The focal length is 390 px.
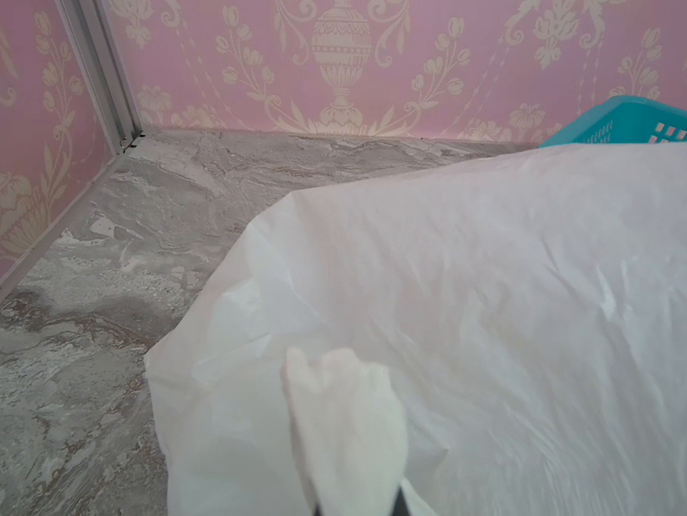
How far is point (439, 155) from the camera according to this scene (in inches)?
20.61

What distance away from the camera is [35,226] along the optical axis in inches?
18.38

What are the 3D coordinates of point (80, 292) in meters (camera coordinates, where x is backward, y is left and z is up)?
(-0.355, 0.227, -0.026)

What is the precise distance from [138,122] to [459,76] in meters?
0.482

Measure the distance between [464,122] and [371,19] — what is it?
0.644ft

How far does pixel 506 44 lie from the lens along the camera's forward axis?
1.618 feet

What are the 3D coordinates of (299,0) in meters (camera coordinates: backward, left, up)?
(-0.477, 0.056, 0.309)

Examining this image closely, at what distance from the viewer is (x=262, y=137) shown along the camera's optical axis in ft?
1.801

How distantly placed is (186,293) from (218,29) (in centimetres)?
34.9

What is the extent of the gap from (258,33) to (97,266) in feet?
1.100

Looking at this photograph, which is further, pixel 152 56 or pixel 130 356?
pixel 152 56

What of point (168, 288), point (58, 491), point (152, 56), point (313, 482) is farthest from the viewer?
point (152, 56)

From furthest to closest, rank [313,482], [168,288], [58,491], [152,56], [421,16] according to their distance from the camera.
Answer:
[152,56], [421,16], [168,288], [58,491], [313,482]

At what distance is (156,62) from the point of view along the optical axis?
54.0 cm

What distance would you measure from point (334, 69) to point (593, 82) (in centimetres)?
37.0

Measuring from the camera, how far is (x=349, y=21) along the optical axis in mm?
489

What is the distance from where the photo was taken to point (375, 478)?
7.7cm

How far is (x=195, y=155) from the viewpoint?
1.683 ft

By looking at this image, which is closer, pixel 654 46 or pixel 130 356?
pixel 130 356

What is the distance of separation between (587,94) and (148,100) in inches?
25.45

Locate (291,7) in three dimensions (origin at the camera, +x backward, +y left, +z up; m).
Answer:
(-0.483, 0.067, 0.304)

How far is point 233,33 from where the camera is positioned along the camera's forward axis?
0.508 meters

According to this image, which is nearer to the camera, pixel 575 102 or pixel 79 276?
pixel 79 276
